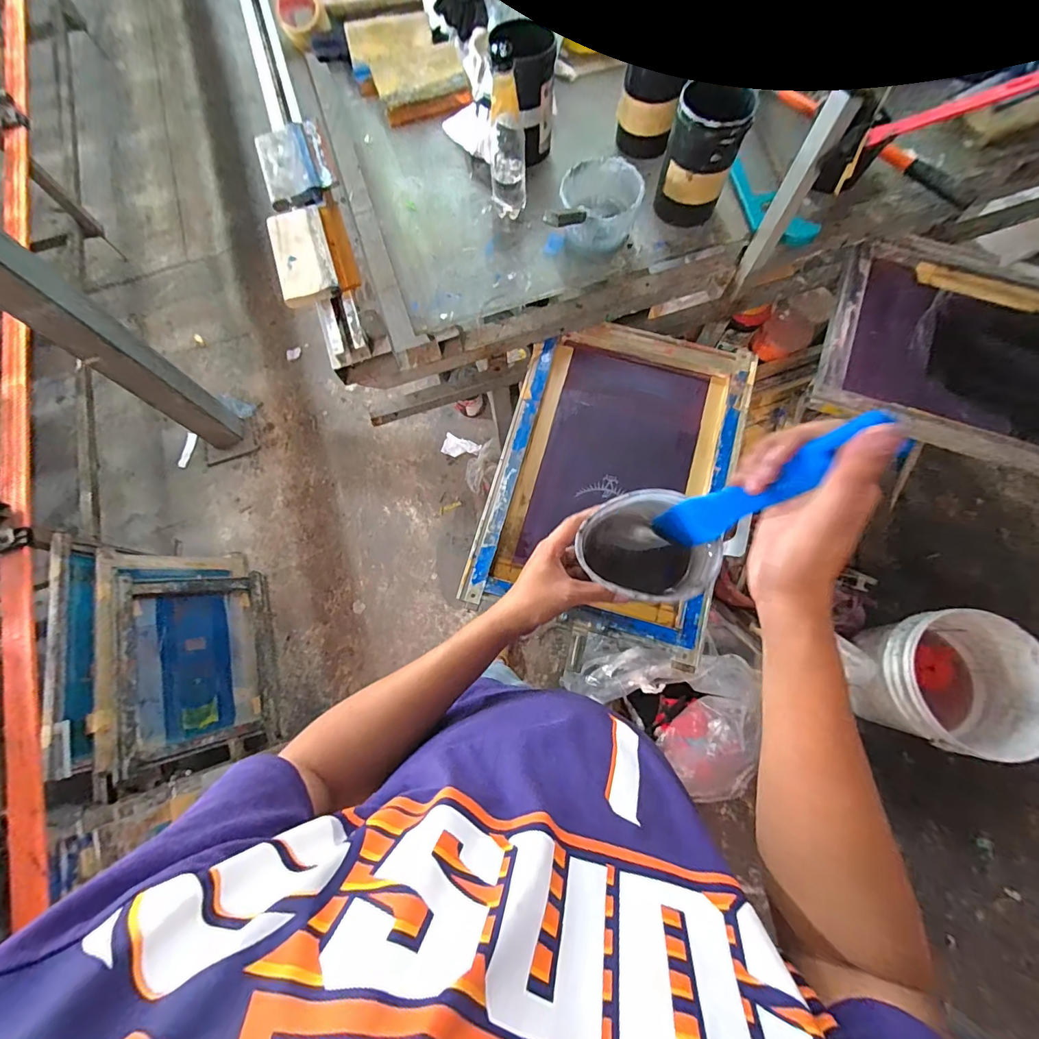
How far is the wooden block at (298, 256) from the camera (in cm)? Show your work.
Edge pixels: (291, 210), (314, 302)
True size ≈ 15.5 cm
Size in the image = √((314 − 291)² + (302 − 210)²) = 95 px
Focal length ≈ 440 px
Distance from the camera = focal length × true size ÷ size in the image = 440 × 15.5 ÷ 95 = 71.8 cm
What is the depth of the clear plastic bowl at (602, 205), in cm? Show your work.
Edge pixels: (601, 157), (601, 256)
True size ≈ 15.9 cm
Size in the image = 256 − 157 = 99 px
Distance from the camera = focal length × true size ÷ size in the image = 440 × 15.9 ÷ 99 = 70.7 cm
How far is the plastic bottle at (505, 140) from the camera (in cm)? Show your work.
Edge pixels: (507, 40), (507, 219)
True size ≈ 27.3 cm
Size in the image = 219 − 40 = 179 px
Distance from the camera = focal length × true size ÷ size in the image = 440 × 27.3 ÷ 179 = 67.1 cm
